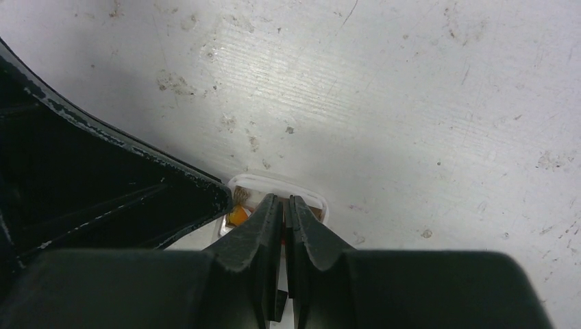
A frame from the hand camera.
The point at 116,170 is less than 0.2 m from camera, true? Reply YES or NO.

YES.

please estimate depth for the point at 263,58
I need it in m.

About 0.154 m.

How far does the point at 17,122 lie from the point of view of this shot, in m?

About 0.081 m.

